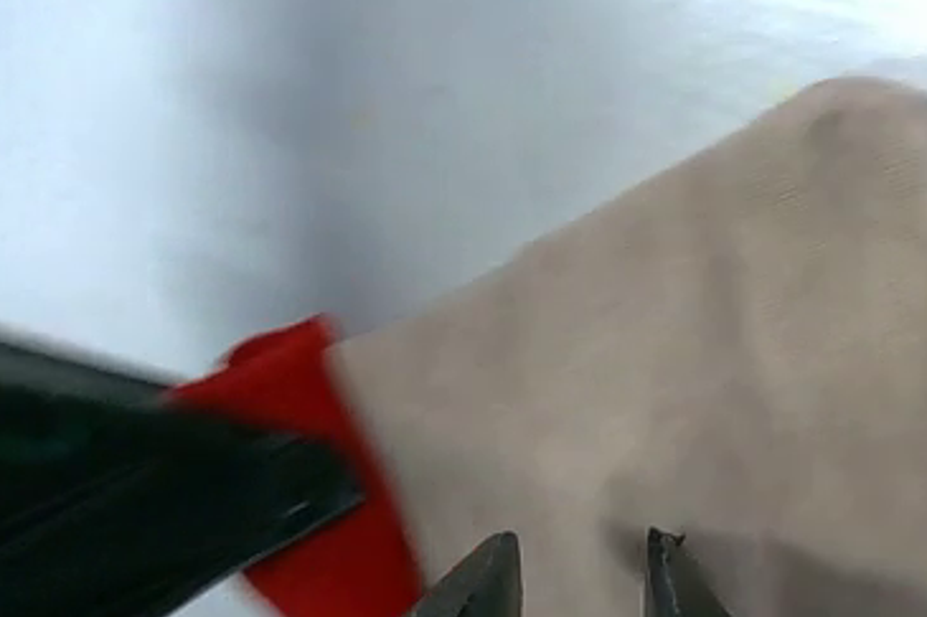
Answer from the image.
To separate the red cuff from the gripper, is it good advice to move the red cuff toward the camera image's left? yes
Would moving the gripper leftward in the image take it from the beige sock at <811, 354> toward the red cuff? yes
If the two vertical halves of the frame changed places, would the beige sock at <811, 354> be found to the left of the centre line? yes
